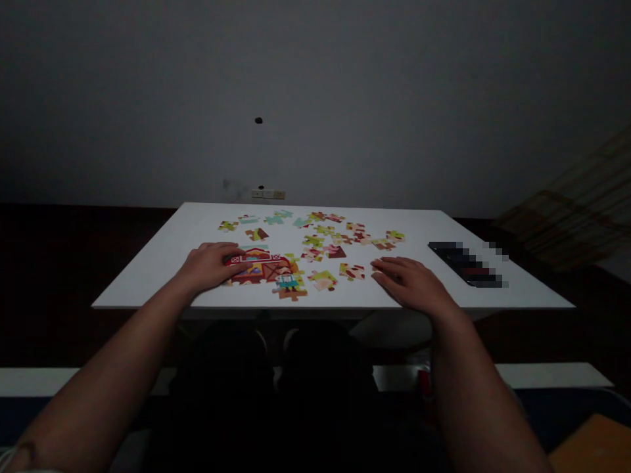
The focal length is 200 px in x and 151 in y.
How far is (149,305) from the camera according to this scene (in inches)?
10.74

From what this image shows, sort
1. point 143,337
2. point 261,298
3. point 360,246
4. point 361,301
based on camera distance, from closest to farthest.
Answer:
point 143,337 < point 261,298 < point 361,301 < point 360,246

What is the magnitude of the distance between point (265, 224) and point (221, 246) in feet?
0.60

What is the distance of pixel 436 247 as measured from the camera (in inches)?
22.69

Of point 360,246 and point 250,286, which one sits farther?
point 360,246

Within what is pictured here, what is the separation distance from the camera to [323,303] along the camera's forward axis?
1.254 ft

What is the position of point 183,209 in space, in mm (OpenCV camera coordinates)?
(-407, -108, 573)

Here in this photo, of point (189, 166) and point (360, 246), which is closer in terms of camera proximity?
point (360, 246)

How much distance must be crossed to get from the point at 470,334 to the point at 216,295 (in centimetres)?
41.6

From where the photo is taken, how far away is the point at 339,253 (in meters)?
0.50

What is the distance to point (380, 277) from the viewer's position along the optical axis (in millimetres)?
446

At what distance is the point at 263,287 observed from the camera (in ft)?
1.26

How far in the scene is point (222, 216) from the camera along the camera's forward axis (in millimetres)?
564

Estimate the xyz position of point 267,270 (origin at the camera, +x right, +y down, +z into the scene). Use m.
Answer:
(-0.102, 0.094, 0.421)

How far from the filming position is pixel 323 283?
417mm

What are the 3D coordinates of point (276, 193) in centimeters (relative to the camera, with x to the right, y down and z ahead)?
(-30.3, -42.9, 150.7)

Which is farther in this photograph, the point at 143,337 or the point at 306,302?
the point at 306,302

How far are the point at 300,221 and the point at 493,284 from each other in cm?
47.4

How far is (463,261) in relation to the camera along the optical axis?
0.53 m

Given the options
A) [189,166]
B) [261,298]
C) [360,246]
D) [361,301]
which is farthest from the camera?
[189,166]

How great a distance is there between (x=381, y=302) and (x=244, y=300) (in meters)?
0.26

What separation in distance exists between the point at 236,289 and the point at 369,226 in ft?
1.43

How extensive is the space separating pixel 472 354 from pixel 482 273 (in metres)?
0.25
